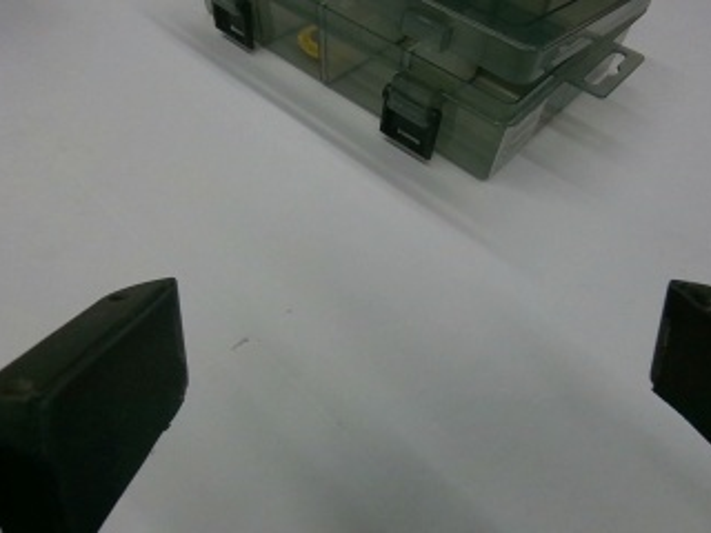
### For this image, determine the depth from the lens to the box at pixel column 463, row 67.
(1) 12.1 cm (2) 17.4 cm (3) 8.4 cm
2

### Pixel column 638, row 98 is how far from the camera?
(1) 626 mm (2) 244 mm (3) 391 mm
2

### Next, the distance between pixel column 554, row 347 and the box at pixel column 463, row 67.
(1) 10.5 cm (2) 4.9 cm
1

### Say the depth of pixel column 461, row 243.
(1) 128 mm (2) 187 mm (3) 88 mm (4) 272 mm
2

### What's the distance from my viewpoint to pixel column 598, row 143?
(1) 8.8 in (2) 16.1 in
1

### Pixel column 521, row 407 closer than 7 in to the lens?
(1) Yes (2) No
1

